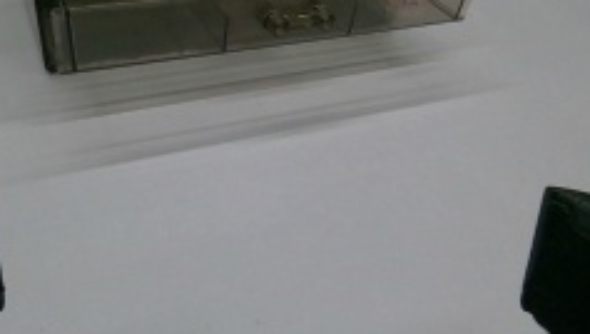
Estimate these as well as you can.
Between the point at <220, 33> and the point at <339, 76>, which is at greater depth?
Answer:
point at <339, 76>
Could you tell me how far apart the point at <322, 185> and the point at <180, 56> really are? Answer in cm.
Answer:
9.4
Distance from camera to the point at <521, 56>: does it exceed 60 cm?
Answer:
no
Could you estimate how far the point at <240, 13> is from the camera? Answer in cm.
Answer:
26.3
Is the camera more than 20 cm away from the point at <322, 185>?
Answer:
yes
